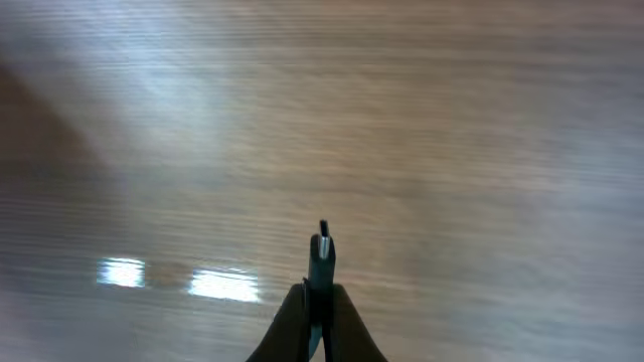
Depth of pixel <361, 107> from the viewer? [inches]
About 5.2 in from the camera.
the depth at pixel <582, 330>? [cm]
Looks like 14.3 cm.
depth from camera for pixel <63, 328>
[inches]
About 7.0 in.
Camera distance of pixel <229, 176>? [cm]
Around 14.6 cm.
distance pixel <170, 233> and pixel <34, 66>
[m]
~0.096 m
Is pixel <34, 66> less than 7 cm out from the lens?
no
